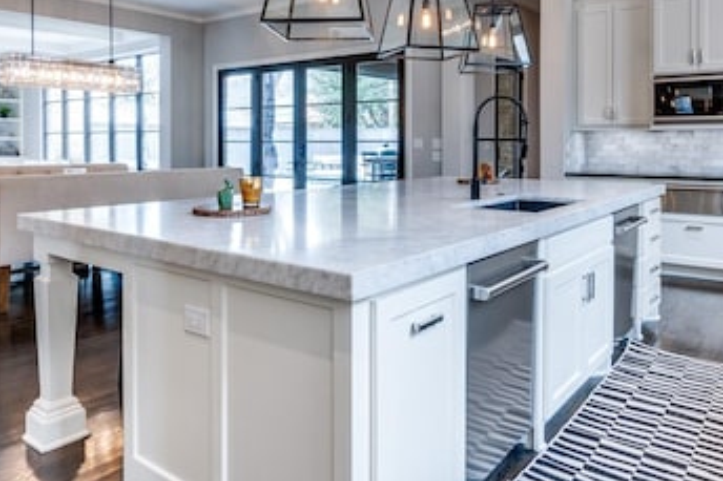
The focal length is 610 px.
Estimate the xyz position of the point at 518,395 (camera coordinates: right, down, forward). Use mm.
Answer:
(541, 519, 2146)

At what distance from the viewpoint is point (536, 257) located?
83.2 inches

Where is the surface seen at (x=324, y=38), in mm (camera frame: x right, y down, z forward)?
(-149, -834, 2404)

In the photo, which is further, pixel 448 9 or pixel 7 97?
pixel 7 97

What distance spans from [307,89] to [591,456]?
5668 mm

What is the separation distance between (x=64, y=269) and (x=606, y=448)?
6.90 feet

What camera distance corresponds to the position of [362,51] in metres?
6.50

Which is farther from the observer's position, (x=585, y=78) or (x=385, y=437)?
(x=585, y=78)

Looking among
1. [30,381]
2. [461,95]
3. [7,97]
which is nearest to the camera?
[30,381]

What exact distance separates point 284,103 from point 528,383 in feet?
19.1

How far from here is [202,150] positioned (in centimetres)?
822

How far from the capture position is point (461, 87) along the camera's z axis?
5.82m

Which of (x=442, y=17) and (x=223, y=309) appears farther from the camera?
(x=442, y=17)

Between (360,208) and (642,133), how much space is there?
3.96 meters

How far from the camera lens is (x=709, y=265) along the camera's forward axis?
4681 millimetres

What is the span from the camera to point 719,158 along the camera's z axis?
4.93m

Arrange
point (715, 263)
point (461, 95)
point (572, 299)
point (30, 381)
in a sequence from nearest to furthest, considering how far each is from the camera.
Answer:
point (572, 299), point (30, 381), point (715, 263), point (461, 95)

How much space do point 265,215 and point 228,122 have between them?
6.20m

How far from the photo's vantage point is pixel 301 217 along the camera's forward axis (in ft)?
7.03

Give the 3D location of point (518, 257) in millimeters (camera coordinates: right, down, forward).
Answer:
(516, 46, 1989)

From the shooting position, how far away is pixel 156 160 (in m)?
8.92

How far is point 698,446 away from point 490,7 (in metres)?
2.18

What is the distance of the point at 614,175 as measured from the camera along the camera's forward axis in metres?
5.26
